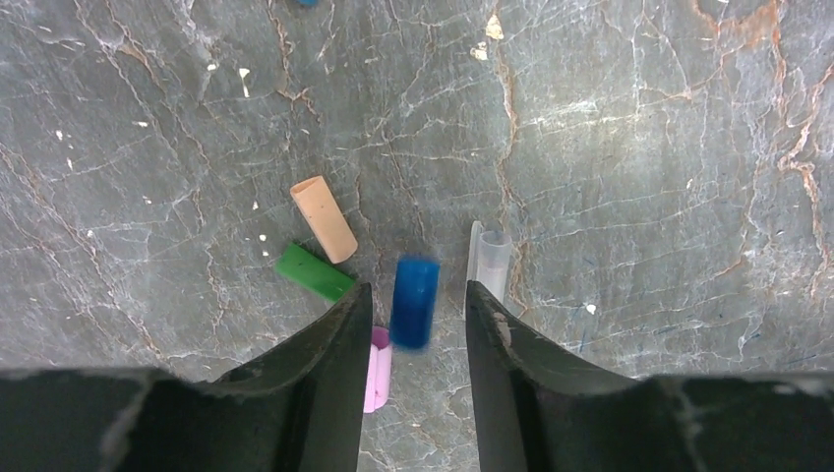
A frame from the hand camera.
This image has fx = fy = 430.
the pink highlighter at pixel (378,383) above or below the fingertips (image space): below
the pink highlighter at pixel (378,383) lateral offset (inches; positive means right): -0.7
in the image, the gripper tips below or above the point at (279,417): above
